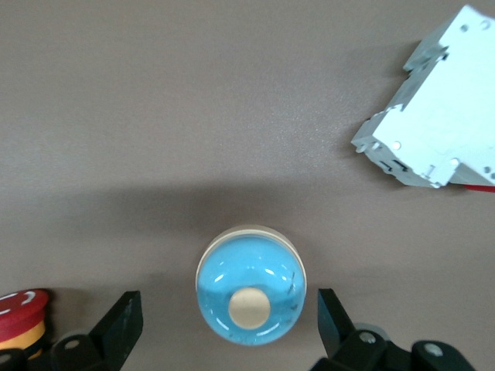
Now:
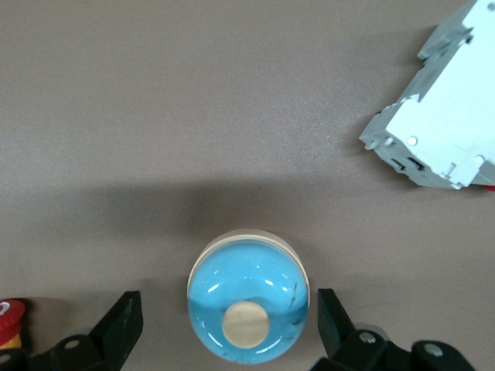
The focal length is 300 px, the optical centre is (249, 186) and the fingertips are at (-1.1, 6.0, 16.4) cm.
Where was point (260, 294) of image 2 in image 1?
[262, 281]
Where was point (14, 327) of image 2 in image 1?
[38, 314]
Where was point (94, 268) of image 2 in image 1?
[110, 261]
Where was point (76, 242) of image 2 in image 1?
[93, 237]
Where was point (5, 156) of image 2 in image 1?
[28, 159]
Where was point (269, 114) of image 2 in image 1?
[269, 121]
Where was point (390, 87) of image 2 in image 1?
[379, 96]
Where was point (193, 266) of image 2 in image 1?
[201, 258]
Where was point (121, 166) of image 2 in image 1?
[135, 168]
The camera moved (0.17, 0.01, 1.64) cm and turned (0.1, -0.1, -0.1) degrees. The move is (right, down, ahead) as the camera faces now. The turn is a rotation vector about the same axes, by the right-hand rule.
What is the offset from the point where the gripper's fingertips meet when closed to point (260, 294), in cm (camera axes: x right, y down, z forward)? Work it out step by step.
Same point in image 1: (262, 281)
Lens distortion: small
Corrected for the turn = (262, 281) rotated by (-0.1, 0.1, 0.1) degrees = (262, 282)
Disparity in y = 282 − 294 = -12 px
Pixels from centre = 282 − 186 = 96 px
Depth = (focal length × move down − pixels from centre × move ahead) ÷ disparity = (300 × 0.01 − 96 × 1.64) ÷ (-12) = (3 − 157.44) ÷ (-12) = -154.44 ÷ (-12) = 12.9 cm
Right of the camera = (x − centre x) × depth ÷ focal length = (260 − 249) × 12.9 ÷ 300 = 0.5 cm
Down from the camera = (y − centre y) × depth ÷ focal length = (294 − 186) × 12.9 ÷ 300 = 4.6 cm
Offset = (right, down, depth) − fingertips = (0.5, 4.6, 12.9) − (-1.1, 6.0, 16.4) = (1.6, -1.4, -3.5) cm
Would closing now pinch that exact spot? maybe
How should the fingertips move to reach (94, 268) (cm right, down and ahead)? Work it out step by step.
Same point in image 1: (110, 261)
Lens distortion: small
Corrected for the turn = (110, 261) rotated by (-0.1, 0.1, 0.1) degrees = (110, 261)
Disparity in x = 110 − 94 = 16 px
Pixels from centre = 110 − 249 = -139 px
Depth = (focal length × move right − pixels from centre × move ahead) ÷ disparity = (300 × 0.17 − (-139) × 1.64) ÷ 16 = (51 − (-227.96)) ÷ 16 = 278.96 ÷ 16 = 17.4 cm
Right of the camera = (x − centre x) × depth ÷ focal length = (94 − 249) × 17.4 ÷ 300 = -9.0 cm
Down from the camera = (y − centre y) × depth ÷ focal length = (268 − 186) × 17.4 ÷ 300 = 4.8 cm
Offset = (right, down, depth) − fingertips = (-9.0, 4.8, 17.4) − (-1.1, 6.0, 16.4) = (-7.9, -1.2, 1.0) cm
Would closing now pinch that exact spot? no
